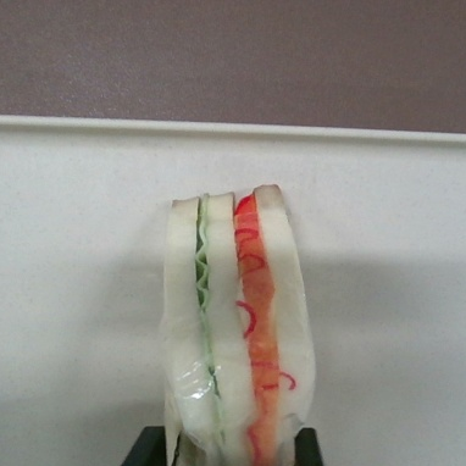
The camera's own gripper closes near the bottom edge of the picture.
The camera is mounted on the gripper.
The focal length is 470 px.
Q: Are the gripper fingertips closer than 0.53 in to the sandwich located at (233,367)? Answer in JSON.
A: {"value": false}
